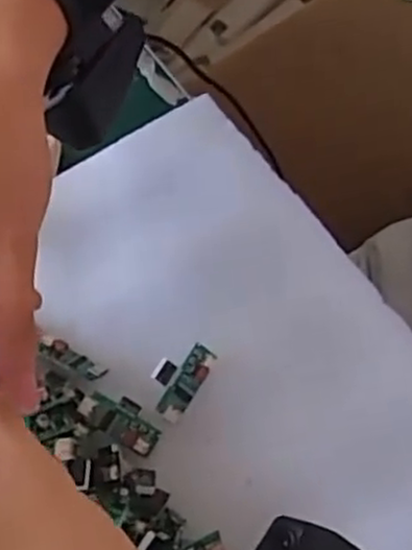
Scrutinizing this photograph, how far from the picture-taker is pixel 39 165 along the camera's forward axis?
30.2cm

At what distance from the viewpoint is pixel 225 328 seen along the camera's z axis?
379 millimetres

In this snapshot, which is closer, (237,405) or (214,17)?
(237,405)

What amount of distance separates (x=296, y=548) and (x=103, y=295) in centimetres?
20.0

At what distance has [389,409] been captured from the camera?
1.167 feet

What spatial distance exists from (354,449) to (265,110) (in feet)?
1.033

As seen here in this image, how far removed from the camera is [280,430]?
356 millimetres

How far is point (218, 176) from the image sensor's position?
0.425 meters

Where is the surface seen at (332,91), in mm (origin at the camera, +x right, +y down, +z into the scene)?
(97, -140, 579)

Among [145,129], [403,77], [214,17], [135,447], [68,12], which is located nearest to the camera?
[68,12]

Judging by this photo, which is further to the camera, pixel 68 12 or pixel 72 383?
pixel 72 383

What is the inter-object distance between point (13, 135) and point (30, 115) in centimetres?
1.2

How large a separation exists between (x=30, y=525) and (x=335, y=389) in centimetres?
19.1

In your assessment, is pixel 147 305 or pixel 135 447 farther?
pixel 147 305

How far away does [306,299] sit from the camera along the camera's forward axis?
0.382 m

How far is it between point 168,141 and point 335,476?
0.686 feet

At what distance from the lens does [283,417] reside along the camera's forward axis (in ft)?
1.176

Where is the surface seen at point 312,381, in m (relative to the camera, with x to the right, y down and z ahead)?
(0.051, 0.051, 0.364)

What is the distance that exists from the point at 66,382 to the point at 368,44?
36.1 cm

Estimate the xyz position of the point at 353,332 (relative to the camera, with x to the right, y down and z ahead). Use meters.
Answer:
(0.073, 0.028, 0.372)

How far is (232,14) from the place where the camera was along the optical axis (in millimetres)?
913

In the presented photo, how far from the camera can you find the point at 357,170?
59.4 centimetres

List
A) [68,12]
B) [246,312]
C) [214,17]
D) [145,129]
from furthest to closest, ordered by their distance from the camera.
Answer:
[214,17] > [145,129] > [246,312] > [68,12]
